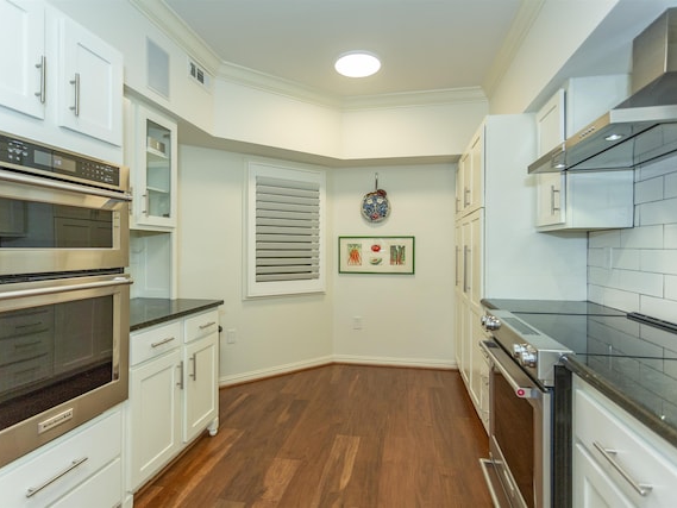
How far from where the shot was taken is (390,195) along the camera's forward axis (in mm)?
3915

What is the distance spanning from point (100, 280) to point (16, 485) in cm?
70

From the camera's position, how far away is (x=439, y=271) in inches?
150

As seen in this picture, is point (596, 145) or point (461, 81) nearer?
point (596, 145)

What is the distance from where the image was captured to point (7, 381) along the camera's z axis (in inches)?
44.1

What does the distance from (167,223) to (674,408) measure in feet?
8.35

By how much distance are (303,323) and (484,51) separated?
2.87 m

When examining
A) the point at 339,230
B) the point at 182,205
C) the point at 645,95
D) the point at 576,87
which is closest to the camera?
the point at 645,95

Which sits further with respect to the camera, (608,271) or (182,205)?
(182,205)

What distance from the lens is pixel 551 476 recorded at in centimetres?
121

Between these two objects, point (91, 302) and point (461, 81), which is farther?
point (461, 81)

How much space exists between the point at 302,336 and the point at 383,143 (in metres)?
2.11

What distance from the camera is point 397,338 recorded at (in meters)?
3.90

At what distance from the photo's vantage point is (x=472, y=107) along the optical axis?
11.1ft

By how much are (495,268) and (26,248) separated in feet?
7.66

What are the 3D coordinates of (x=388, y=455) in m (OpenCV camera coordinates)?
(0.31, 1.23, 2.22)

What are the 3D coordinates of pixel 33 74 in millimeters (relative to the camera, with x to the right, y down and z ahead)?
(-1065, -628, 1274)

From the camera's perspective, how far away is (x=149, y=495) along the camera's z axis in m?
1.85

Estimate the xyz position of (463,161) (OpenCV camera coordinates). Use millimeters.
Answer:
(1071, -795, 3115)

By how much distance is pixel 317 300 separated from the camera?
3.89 metres

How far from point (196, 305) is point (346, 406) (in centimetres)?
145

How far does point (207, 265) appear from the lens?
327cm

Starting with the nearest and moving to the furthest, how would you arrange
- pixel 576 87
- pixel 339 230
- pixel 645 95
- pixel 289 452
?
1. pixel 645 95
2. pixel 576 87
3. pixel 289 452
4. pixel 339 230
